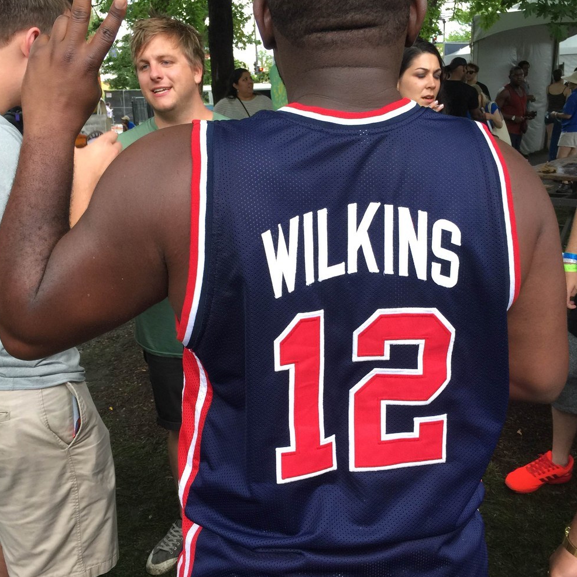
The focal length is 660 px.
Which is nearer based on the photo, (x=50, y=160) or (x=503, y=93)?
(x=50, y=160)

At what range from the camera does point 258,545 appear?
3.96 ft

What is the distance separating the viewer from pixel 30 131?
3.69ft

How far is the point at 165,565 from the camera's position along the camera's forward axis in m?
3.17

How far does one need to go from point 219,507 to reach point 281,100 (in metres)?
3.16

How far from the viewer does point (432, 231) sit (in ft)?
3.68

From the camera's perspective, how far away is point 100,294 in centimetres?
110

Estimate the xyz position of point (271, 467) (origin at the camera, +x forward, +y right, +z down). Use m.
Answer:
(1.19, -0.03, 0.32)

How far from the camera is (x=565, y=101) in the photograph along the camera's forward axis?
1422cm

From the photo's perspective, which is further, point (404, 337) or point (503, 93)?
point (503, 93)

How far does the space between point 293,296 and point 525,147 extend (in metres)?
16.9

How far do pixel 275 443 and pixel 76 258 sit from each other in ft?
1.54

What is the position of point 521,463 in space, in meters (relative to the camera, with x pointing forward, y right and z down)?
(3.99, 1.42, 1.06)

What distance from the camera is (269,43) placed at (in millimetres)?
1256

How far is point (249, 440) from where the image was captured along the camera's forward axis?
1.17 metres

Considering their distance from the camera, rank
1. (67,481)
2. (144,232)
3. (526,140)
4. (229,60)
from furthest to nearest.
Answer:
(526,140)
(229,60)
(67,481)
(144,232)

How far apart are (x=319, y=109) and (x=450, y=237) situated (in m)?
0.31

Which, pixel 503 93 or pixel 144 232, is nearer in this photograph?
pixel 144 232

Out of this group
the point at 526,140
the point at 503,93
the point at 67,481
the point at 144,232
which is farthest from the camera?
the point at 526,140

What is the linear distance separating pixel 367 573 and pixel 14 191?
933mm

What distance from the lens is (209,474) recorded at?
1.23 metres

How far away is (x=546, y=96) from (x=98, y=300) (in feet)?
59.6

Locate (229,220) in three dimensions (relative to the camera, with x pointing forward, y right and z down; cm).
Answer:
(105, -9, -11)
